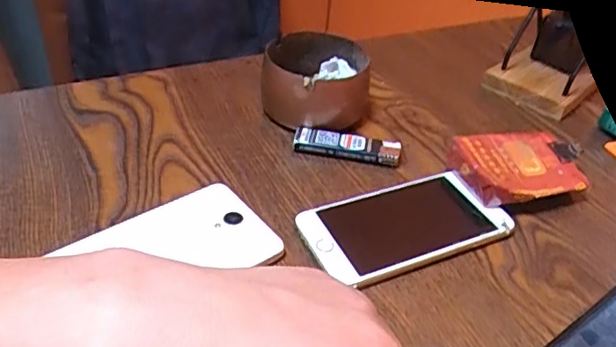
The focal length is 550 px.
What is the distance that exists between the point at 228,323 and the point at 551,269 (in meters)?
0.24

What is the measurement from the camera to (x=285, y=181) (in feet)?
1.25

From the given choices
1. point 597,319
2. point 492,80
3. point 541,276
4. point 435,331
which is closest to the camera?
point 597,319

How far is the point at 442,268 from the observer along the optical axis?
33.6 centimetres

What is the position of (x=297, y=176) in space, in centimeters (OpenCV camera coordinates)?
(-0.7, 0.2, 38.8)

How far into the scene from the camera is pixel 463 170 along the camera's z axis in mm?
386

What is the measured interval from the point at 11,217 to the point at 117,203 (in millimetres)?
64

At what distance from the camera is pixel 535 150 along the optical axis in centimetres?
40.0

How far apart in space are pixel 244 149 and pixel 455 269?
6.84 inches

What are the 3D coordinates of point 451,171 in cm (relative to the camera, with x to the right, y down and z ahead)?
(10.4, -0.2, 39.7)

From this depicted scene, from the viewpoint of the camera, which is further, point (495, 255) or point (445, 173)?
point (445, 173)

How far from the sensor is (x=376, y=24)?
1.26 m

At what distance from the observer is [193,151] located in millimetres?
401

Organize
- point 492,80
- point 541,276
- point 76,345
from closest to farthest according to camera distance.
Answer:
point 76,345, point 541,276, point 492,80

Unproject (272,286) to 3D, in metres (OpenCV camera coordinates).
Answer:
(-0.013, 0.042, 0.204)

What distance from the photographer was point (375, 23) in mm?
1255

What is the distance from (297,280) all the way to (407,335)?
0.11 m

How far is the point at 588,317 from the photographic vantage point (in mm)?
241

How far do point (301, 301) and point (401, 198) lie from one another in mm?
207

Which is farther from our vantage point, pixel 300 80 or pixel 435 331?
pixel 300 80

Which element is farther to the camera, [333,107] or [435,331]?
[333,107]

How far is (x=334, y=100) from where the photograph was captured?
1.367 feet

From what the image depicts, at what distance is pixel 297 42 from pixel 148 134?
146 mm
